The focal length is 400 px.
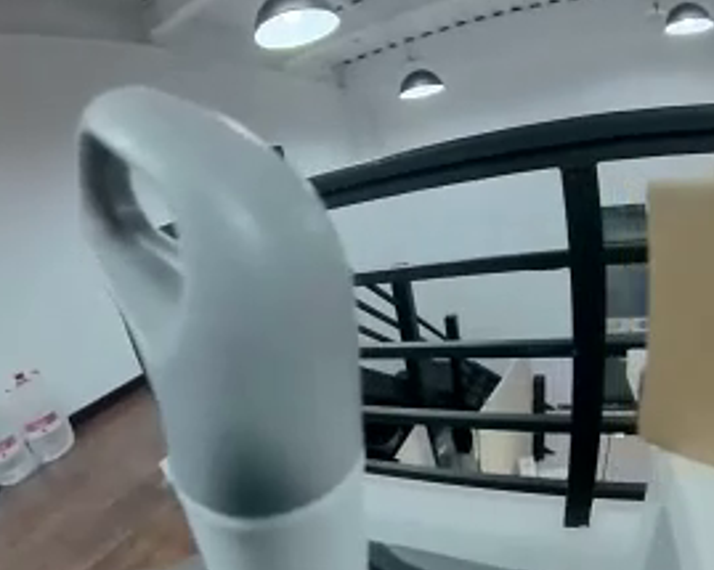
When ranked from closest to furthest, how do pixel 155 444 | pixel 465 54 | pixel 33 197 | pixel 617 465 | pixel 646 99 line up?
pixel 155 444 < pixel 33 197 < pixel 617 465 < pixel 646 99 < pixel 465 54

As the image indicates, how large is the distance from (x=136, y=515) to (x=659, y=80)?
22.043ft

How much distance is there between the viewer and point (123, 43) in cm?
273.9

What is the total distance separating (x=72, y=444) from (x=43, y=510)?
70.4cm

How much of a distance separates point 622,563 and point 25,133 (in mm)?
3477

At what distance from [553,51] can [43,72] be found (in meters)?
5.615

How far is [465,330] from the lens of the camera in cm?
622.7

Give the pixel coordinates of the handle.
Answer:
(245,399)

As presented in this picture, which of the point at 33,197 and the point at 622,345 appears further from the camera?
the point at 33,197

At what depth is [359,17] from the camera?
13.393 feet

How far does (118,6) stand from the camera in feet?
8.762

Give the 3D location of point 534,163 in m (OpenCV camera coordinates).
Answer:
(0.308, -0.217, 0.675)

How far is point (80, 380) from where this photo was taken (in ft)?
7.492

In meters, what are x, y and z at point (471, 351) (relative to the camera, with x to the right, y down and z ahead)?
(0.244, 0.137, 0.831)

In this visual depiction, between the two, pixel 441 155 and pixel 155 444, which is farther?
pixel 155 444

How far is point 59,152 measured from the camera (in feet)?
7.524

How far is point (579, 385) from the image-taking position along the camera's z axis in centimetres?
73.9

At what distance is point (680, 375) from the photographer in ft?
0.541
